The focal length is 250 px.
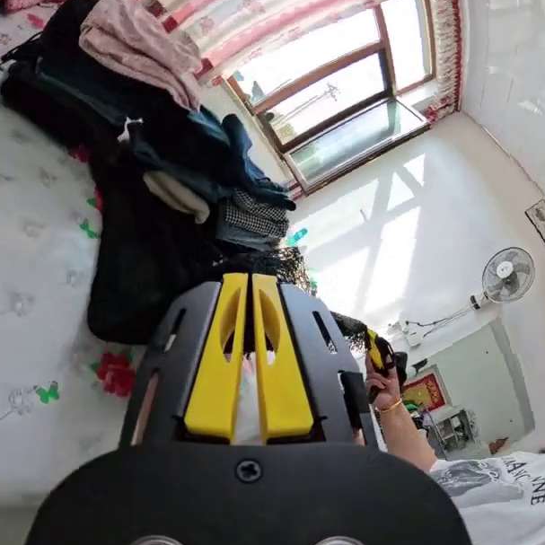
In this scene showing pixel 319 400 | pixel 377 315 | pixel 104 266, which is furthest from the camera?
pixel 377 315

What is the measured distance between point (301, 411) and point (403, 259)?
2.434 m

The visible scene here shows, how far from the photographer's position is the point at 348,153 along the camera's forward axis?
2.571 m

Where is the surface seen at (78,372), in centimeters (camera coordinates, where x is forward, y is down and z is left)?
(29.7, 15.4, 29.6)

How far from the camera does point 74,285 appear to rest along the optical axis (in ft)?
1.196

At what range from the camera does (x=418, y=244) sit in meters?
2.141

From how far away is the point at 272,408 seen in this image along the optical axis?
6.6 cm

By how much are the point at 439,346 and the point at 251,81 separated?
2824 mm

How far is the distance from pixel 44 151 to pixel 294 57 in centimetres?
225.8

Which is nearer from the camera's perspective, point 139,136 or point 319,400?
point 319,400

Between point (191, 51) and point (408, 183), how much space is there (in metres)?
2.468

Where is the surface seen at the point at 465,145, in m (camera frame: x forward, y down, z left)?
(2.128, -1.400, -2.163)

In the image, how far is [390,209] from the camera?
2.342 metres

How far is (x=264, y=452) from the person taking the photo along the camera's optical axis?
4.9 cm

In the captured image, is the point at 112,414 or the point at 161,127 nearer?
the point at 112,414

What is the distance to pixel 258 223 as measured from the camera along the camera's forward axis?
0.940 m

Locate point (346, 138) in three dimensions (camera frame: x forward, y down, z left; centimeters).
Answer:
(250.7, -146.7, -82.8)

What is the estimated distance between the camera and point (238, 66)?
148.6 cm

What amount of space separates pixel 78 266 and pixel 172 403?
47.3 cm

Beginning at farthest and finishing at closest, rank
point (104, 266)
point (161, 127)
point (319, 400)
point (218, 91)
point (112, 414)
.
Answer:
point (218, 91)
point (161, 127)
point (104, 266)
point (112, 414)
point (319, 400)

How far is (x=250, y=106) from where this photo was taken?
2.013 meters

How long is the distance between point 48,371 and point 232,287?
0.357m

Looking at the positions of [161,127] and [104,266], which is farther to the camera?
[161,127]
